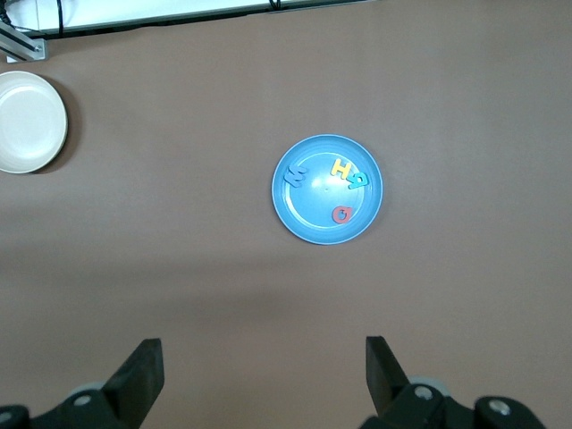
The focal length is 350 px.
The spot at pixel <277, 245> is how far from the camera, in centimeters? ~65.5 centimeters.
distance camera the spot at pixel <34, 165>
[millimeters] ~672 millimeters.
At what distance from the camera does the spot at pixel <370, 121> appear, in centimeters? ~63.5 centimeters.
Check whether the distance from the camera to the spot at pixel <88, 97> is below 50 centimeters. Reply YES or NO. NO.
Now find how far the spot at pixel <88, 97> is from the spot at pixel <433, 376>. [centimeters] ~85.4 centimeters.
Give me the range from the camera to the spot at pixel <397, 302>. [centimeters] ~63.7 centimeters.
